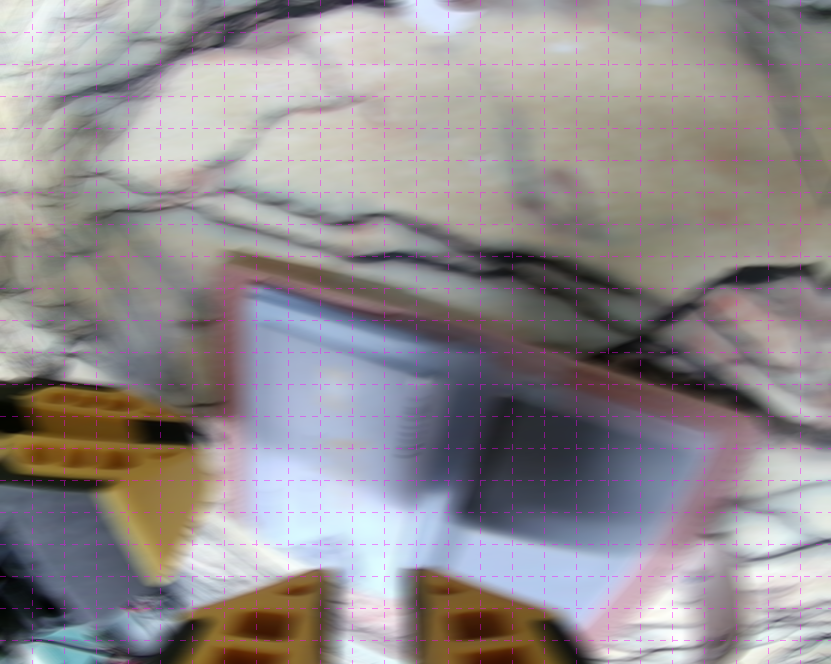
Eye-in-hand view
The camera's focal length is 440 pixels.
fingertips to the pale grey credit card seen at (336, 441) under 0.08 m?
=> Yep
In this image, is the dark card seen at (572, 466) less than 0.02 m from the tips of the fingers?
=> Nope
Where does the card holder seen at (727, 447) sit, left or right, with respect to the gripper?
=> Right
